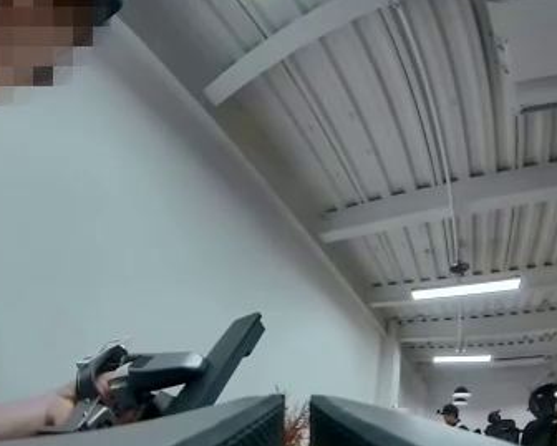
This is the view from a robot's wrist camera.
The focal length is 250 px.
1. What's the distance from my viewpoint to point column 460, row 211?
197 centimeters.
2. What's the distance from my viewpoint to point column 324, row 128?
216 centimeters.
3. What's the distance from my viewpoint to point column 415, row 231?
273 centimeters.
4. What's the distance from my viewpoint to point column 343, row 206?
279 centimeters.
